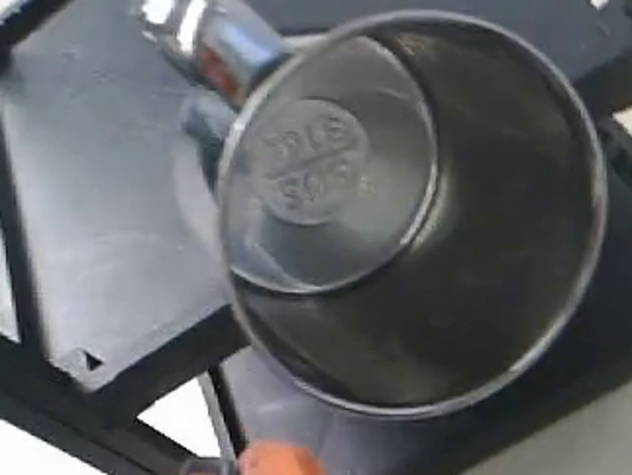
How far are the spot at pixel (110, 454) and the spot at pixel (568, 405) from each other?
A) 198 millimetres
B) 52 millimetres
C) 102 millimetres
A) 198 millimetres
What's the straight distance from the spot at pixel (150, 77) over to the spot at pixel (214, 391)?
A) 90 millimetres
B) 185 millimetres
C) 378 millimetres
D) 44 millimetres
B) 185 millimetres
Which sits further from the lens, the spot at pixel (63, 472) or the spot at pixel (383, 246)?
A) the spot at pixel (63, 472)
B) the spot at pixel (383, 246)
A) the spot at pixel (63, 472)
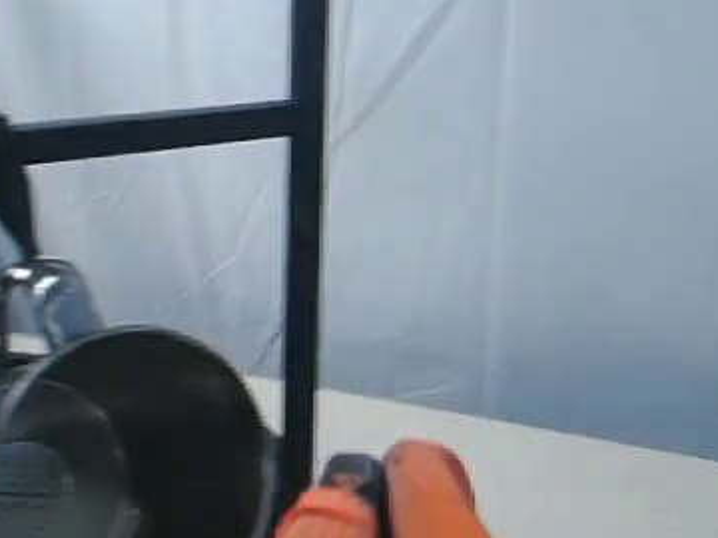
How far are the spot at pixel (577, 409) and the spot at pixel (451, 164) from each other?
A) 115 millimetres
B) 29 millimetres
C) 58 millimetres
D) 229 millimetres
D) 229 millimetres
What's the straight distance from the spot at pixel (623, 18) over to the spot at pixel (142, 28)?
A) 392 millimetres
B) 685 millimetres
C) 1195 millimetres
A) 392 millimetres
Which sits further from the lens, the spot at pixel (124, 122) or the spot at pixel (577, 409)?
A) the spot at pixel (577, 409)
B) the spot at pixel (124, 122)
A) the spot at pixel (577, 409)
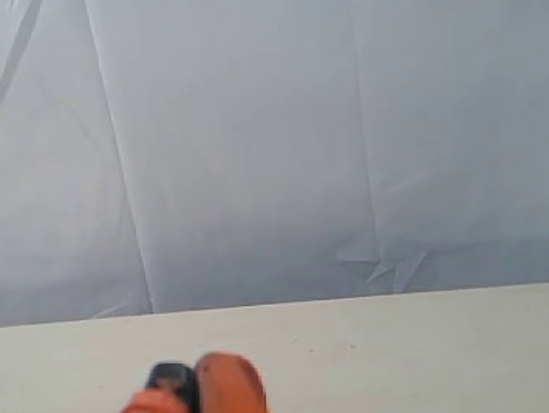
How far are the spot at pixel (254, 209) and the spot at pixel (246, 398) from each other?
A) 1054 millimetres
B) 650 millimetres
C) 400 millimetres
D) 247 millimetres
B) 650 millimetres
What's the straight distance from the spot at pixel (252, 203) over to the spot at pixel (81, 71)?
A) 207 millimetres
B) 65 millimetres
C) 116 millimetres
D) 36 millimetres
A) 207 millimetres
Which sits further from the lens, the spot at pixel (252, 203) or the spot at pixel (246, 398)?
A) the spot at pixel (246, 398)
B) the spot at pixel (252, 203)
B) the spot at pixel (252, 203)
